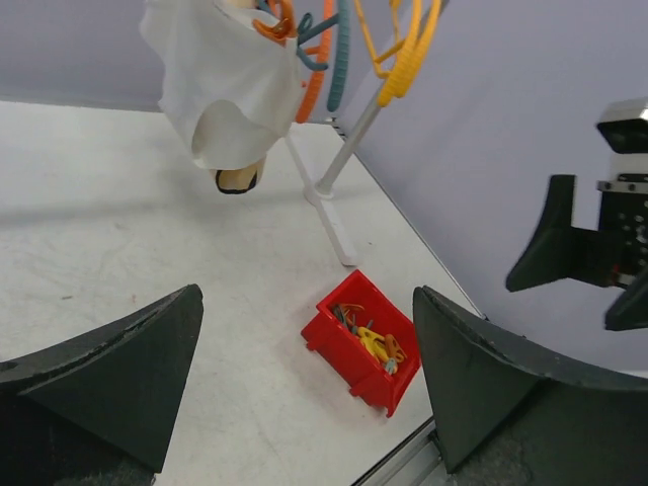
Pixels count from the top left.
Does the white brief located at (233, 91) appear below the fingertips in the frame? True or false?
False.
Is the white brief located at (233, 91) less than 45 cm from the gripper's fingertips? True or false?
true
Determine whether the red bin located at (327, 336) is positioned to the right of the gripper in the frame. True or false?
true
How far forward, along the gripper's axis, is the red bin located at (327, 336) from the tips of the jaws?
About 173 mm.
